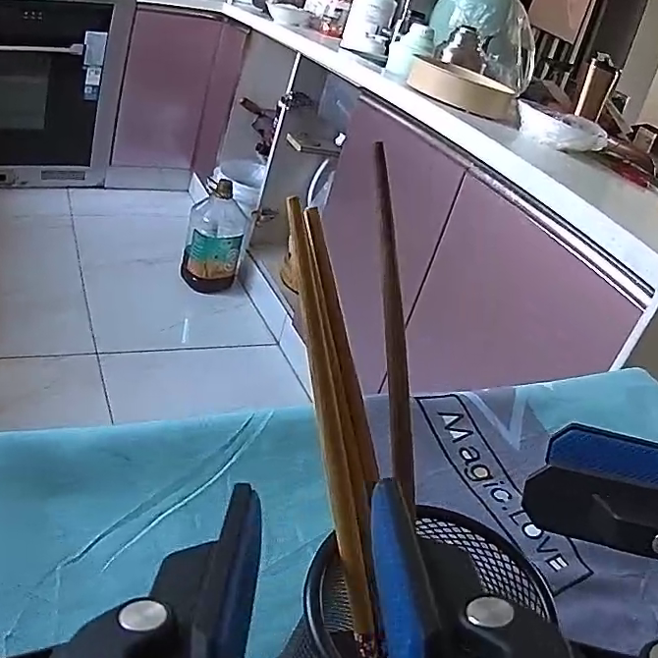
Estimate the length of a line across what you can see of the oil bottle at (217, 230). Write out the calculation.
Physical size ≈ 34.1 cm
Edges: (204, 293), (228, 182)
Size in pixels = √((228 − 204)² + (293 − 182)²) = 114 px
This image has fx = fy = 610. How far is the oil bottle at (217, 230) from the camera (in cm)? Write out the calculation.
Depth = focal length × physical size / size in pixels = 610 × 34.1 / 114 = 182.5 cm
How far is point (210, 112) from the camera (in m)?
2.132
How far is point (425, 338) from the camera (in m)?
1.080
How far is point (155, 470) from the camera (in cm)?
29.9
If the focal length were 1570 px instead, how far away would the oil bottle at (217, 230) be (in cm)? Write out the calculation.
Depth = focal length × physical size / size in pixels = 1570 × 34.1 / 114 = 469.6 cm
